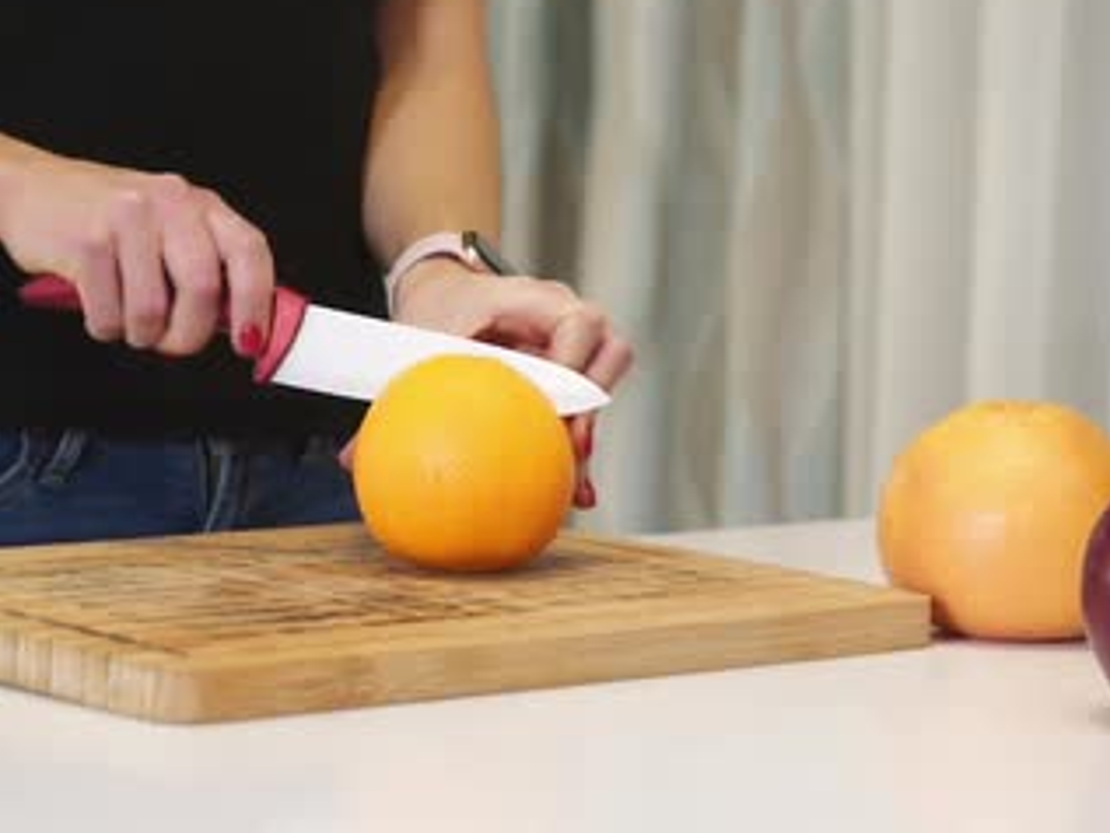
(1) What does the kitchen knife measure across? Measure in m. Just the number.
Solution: 0.03
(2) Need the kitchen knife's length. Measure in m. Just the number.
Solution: 0.22
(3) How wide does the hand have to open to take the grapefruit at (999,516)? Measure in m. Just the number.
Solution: 0.09
